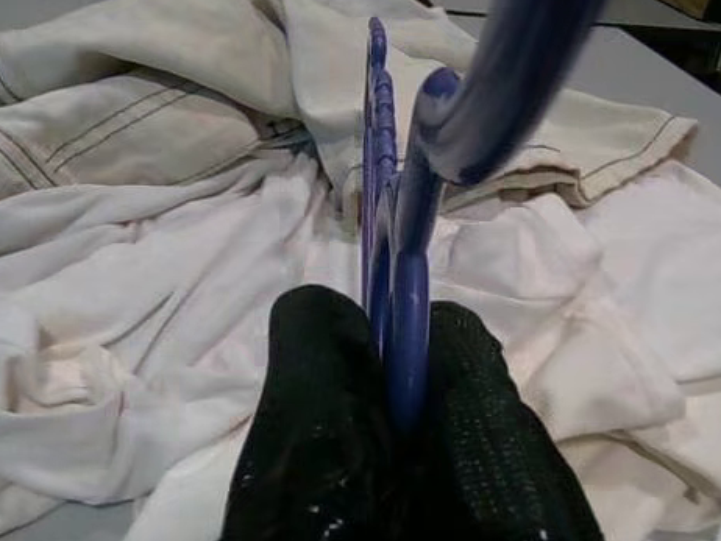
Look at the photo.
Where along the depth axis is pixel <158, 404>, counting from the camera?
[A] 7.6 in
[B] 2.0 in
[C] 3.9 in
A
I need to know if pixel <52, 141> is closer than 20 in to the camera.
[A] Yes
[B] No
A
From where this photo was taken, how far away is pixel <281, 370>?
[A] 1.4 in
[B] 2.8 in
B
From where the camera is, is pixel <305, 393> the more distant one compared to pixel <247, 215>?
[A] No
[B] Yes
A
